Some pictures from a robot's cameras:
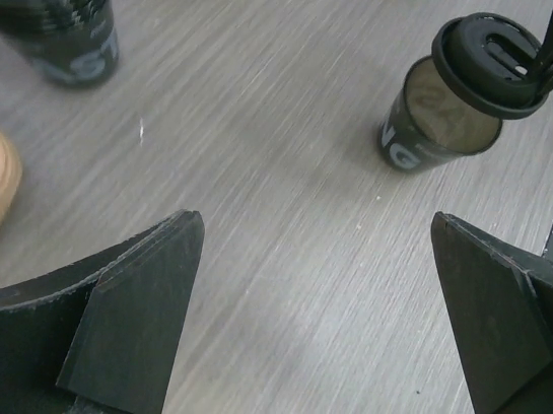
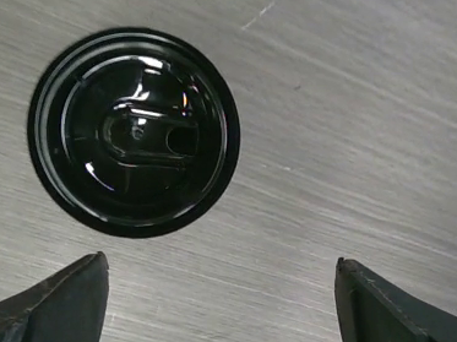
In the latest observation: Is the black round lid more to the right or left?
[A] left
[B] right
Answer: A
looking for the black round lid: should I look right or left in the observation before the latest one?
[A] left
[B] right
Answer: B
